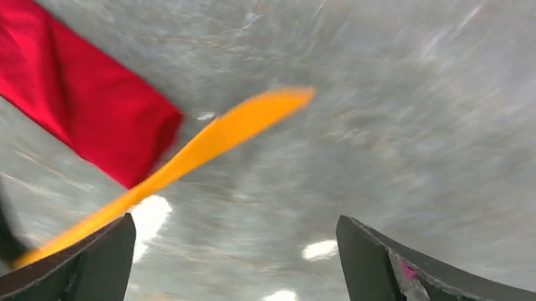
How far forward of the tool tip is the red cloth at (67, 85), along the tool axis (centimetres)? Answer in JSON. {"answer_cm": 18}
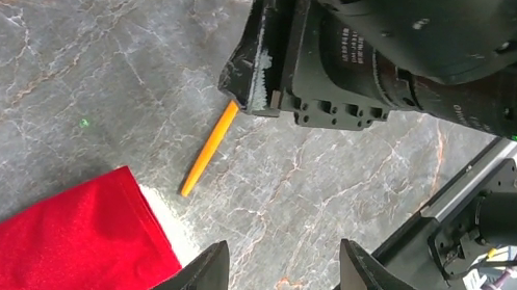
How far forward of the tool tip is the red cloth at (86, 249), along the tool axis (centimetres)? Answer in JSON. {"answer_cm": 5}
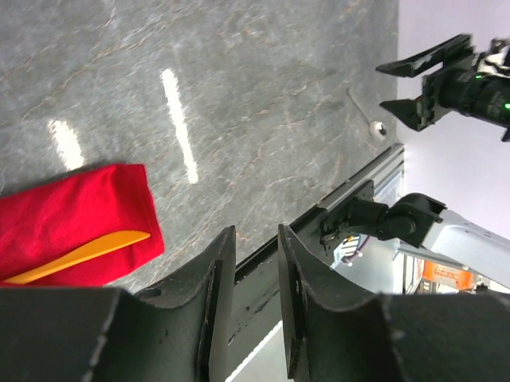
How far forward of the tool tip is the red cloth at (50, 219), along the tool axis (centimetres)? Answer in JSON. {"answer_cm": 4}
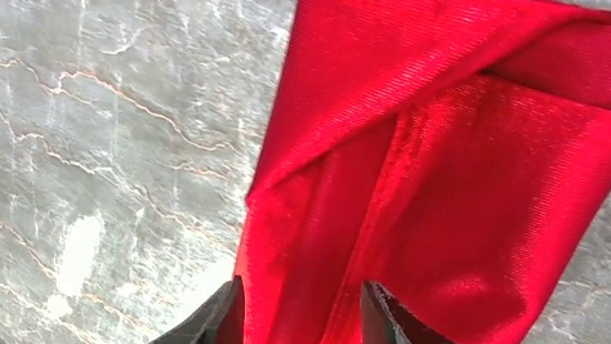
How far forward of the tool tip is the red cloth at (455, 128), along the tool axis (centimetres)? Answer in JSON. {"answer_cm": 2}
